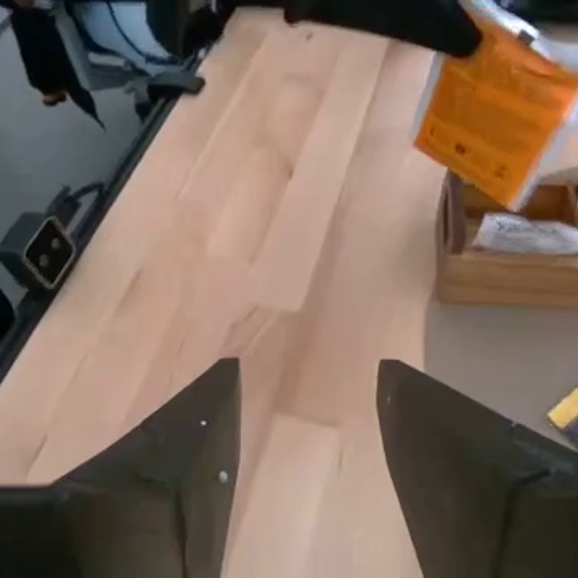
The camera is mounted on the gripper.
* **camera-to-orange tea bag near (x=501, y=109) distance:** 0.22 metres
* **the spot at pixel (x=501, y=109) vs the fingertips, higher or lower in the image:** higher
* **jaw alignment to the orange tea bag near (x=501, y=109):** 0.09 metres to the right; 0.05 metres up
